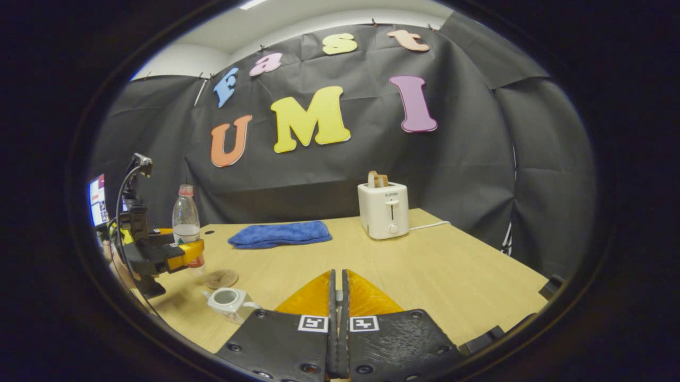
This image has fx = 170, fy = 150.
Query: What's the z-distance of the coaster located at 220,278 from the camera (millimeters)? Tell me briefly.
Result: Looks like 280 mm.
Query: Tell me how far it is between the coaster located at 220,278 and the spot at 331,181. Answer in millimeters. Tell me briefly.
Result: About 557 mm apart.
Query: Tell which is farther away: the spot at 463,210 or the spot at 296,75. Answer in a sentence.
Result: That would be the spot at 296,75.
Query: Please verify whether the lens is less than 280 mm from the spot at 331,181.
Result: nope
